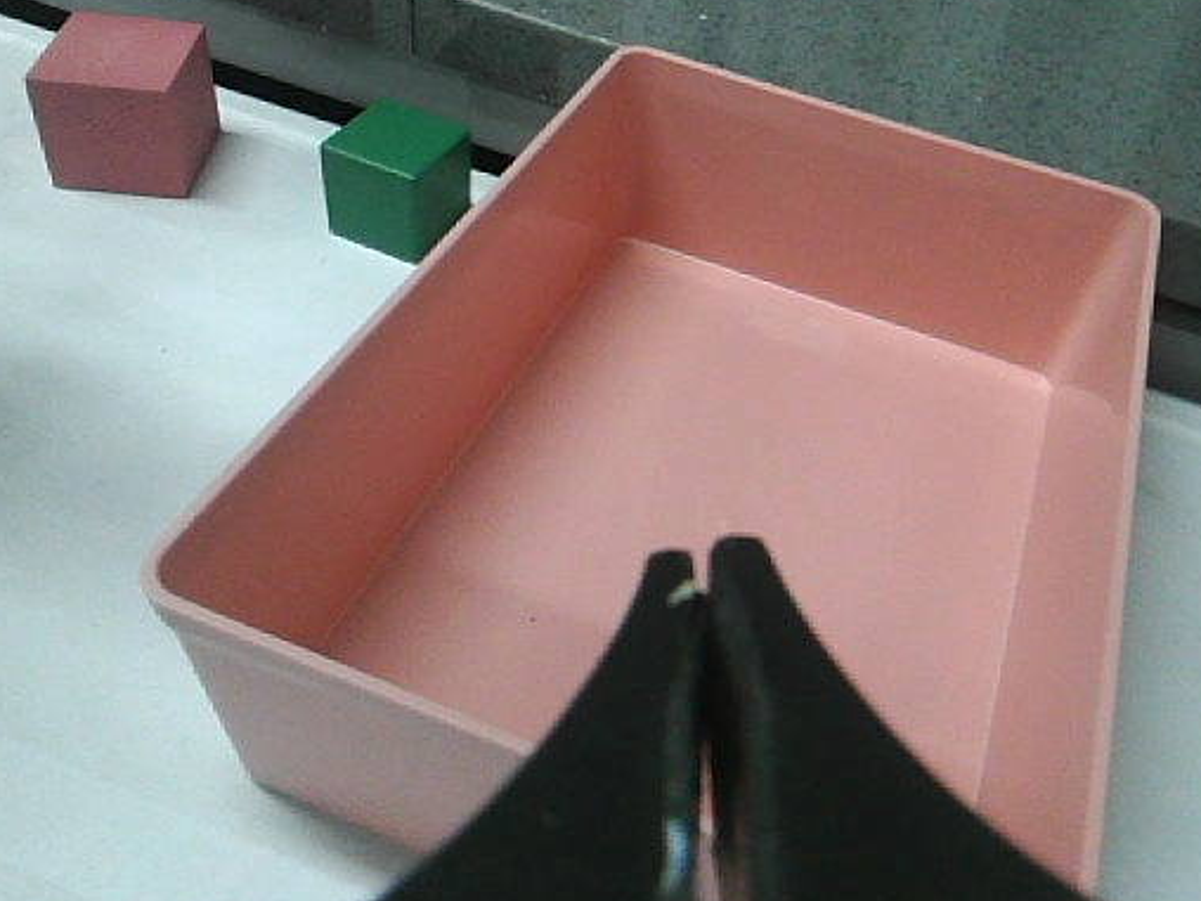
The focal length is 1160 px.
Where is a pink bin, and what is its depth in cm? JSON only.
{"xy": [831, 332], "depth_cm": 53.3}
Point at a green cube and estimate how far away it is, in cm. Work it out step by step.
Pixel: (400, 164)
Edges: (369, 244), (419, 109)
Size in the image = √((419 − 369)² + (244 − 109)²) = 144 px
Real size ≈ 6.7 cm
Distance = focal length × real size / size in the image = 1160 × 6.7 / 144 = 54.0 cm
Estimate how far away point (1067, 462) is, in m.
0.44
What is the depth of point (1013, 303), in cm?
51.6
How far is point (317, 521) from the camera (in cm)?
35.9
